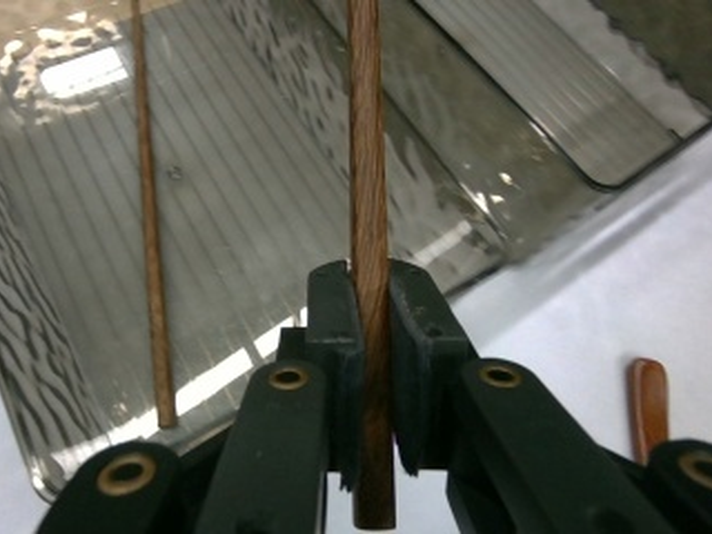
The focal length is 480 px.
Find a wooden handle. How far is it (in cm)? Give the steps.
Position in the image: (648, 372)
Opposite edges: (629, 412), (665, 410)
Size in the image = √((665 - 629)² + (412 - 410)²) = 36 px
Real size ≈ 1.6 cm
Distance from the camera = focal length · real size / size in the image = 480 · 1.6 / 36 = 21.3 cm
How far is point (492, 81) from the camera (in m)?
0.188
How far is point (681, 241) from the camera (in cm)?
25.9
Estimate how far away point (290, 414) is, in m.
0.064
